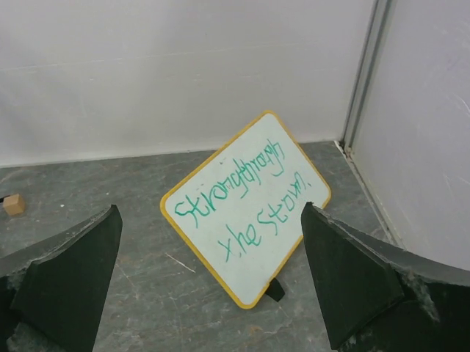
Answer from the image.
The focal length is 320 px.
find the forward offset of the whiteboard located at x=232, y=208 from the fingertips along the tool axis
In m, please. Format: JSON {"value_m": 0.192}
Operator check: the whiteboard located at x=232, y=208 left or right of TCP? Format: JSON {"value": "right"}
